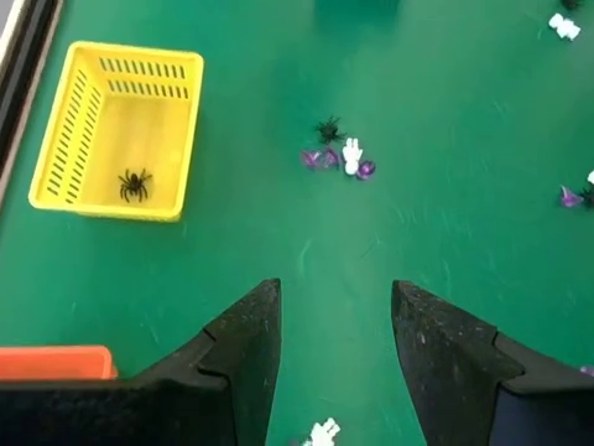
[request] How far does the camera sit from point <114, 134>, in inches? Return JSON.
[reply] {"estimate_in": 15.0}
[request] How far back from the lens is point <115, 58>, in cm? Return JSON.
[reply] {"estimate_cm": 35.5}
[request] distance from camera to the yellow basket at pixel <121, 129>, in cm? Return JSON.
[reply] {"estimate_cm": 38.2}
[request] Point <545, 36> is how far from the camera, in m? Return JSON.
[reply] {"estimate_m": 0.477}
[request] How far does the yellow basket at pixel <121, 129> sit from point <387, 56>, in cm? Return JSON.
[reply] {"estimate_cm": 29.1}
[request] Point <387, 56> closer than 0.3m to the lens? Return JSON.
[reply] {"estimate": false}
